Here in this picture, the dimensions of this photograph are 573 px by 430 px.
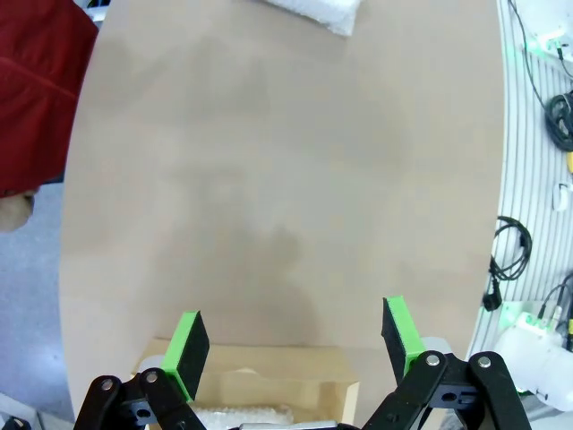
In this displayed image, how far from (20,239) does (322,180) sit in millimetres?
1533

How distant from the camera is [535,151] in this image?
57.1cm

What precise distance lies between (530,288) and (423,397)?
2.435 feet

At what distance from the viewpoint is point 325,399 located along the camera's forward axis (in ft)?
1.273

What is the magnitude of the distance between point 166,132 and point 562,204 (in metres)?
0.801

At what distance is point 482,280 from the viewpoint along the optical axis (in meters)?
0.424

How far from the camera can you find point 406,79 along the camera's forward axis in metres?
0.384

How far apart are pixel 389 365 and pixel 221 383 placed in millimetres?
231

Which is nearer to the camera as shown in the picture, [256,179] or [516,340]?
[256,179]

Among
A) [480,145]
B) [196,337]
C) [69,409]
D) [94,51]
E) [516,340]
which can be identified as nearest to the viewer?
[196,337]

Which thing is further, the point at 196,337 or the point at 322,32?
the point at 322,32

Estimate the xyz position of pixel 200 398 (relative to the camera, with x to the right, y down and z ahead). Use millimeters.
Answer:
(-119, 237, 379)

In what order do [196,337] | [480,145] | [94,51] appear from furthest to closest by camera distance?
[480,145] > [94,51] > [196,337]

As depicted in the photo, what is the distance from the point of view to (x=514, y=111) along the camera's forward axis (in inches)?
21.86

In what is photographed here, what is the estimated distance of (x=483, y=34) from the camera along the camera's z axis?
394 mm

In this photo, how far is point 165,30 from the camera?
339mm

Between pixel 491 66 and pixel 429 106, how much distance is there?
0.157 m

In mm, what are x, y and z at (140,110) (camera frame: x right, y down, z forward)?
(-178, -131, 345)

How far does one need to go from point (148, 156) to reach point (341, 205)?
0.237 metres

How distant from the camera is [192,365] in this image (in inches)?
4.57

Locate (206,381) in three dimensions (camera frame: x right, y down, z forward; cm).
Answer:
(-10.8, 20.9, 37.9)

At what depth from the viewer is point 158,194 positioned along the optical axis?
357 mm
